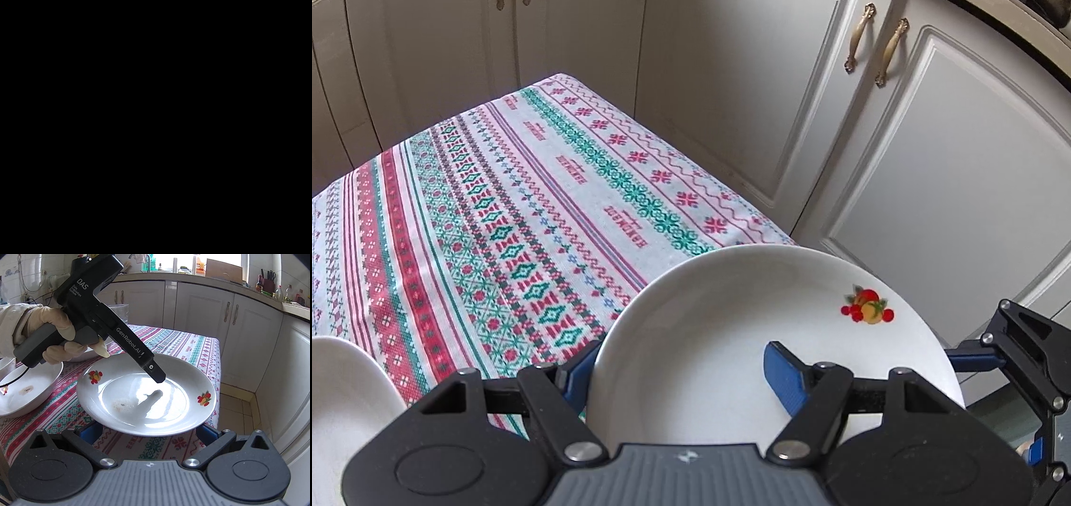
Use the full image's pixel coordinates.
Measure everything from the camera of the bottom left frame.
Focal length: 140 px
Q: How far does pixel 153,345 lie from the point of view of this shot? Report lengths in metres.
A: About 0.360 m
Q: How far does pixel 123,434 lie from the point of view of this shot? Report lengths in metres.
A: About 0.147 m
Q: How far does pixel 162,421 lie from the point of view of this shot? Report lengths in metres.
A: About 0.141 m
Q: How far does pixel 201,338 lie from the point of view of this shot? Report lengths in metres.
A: About 0.420 m
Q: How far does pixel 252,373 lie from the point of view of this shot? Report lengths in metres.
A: About 0.870 m
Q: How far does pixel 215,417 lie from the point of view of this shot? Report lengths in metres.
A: About 0.166 m
